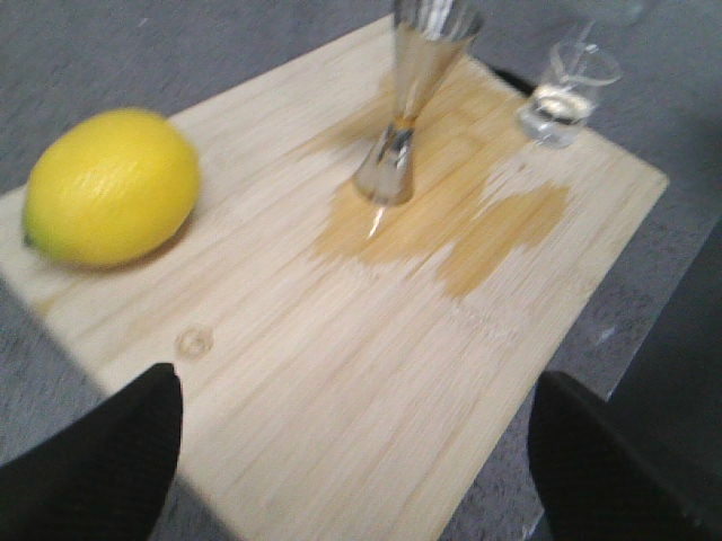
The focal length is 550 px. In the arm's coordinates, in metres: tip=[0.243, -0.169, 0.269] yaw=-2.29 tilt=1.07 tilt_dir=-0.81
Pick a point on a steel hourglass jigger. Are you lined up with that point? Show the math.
Steel hourglass jigger: at (420, 68)
Going straight down, the gripper lands: below the picture
Offset right in the picture ~ 0.037 m
Offset up in the picture ~ 0.202 m
Picture right, in the arm's axes = (cos(yaw), sin(yaw)) = (cos(-2.29), sin(-2.29)) = (-0.659, -0.752)
Picture up, in the arm's axes = (-sin(yaw), cos(yaw)) = (0.752, -0.659)
Move = offset right * picture right + offset up * picture up = 0.037 * (-0.659, -0.752) + 0.202 * (0.752, -0.659) = (0.128, -0.161) m
New position = tip + move = (0.243, -0.169) + (0.128, -0.161) = (0.371, -0.330) m
Distance to move = sqrt(0.128**2 + (-0.161)**2) = 0.206 m
Lined up (within 0.02 m)? 0.206 >= 0.02, so no
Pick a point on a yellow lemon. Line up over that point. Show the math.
Yellow lemon: at (114, 186)
Going straight down, the gripper lands: below the picture
Offset right in the picture ~ -0.096 m
Offset up in the picture ~ 0.130 m
Picture right, in the arm's axes = (cos(yaw), sin(yaw)) = (cos(-2.29), sin(-2.29)) = (-0.659, -0.752)
Picture up, in the arm's axes = (-sin(yaw), cos(yaw)) = (0.752, -0.659)
Move = offset right * picture right + offset up * picture up = -0.096 * (-0.659, -0.752) + 0.130 * (0.752, -0.659) = (0.161, -0.013) m
New position = tip + move = (0.243, -0.169) + (0.161, -0.013) = (0.404, -0.182) m
Distance to move = sqrt(0.161**2 + (-0.013)**2) = 0.162 m
Lined up before moving (within 0.02 m)? 0.162 >= 0.02, so no
